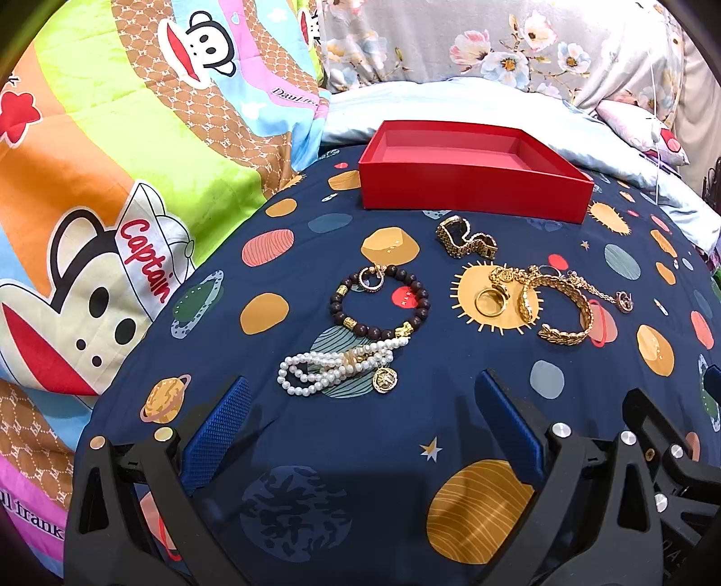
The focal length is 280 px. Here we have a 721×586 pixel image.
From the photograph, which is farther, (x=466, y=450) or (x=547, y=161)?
(x=547, y=161)

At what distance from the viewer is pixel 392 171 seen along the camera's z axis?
0.753 feet

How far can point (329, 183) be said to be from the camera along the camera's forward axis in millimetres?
320

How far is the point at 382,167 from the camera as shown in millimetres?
228

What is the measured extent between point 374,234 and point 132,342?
0.235 meters

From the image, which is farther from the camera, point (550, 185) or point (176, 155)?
point (176, 155)

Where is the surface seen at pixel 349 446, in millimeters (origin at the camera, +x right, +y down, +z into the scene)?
(-5, 72, 115)

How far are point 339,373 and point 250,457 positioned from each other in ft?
0.211

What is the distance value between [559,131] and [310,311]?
68.5 cm

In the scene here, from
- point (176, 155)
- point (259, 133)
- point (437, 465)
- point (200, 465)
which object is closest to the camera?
point (200, 465)

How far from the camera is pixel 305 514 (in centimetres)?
9.1

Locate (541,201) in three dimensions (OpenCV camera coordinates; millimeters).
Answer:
(174, -88, 215)

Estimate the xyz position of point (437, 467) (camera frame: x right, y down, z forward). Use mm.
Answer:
(34, 79, 103)

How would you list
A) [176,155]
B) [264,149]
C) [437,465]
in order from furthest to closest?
1. [264,149]
2. [176,155]
3. [437,465]

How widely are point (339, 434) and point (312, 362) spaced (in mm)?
40

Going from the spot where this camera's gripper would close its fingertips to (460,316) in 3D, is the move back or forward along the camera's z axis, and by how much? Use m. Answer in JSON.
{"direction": "forward", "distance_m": 0.033}

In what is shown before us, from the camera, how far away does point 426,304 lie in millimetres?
167

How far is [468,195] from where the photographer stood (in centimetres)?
23.0

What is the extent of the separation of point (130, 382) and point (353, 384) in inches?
6.48

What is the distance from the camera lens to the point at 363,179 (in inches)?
9.48

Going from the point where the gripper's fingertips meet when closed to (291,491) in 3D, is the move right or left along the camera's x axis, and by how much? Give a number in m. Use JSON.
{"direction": "left", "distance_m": 0.031}

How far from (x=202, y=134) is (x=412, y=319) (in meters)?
0.341

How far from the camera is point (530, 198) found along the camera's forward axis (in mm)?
216

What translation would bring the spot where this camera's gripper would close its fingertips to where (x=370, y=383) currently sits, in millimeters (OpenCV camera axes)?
(5, 12, 8)

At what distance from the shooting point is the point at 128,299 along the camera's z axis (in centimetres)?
17.7

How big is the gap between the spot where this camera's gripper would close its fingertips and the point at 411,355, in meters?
0.033
